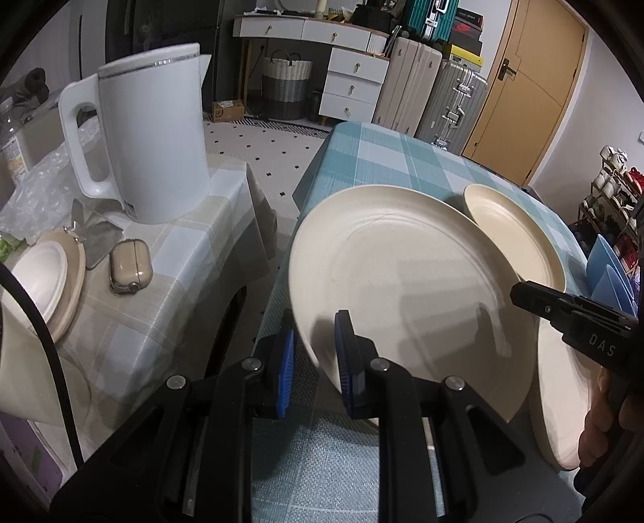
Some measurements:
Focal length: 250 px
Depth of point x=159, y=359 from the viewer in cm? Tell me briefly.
It's about 20.9 cm away.
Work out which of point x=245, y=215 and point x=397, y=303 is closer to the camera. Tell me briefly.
Point x=397, y=303 is nearer the lens.
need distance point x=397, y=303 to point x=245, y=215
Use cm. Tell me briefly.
Roughly 32.3 cm in a straight line.
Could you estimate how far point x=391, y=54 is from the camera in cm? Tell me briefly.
Approximately 104.8 cm.
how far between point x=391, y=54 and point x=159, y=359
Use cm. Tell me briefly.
It comes to 163.7 cm.
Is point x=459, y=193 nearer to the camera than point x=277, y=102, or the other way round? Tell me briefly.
Pretty sure it's point x=459, y=193.
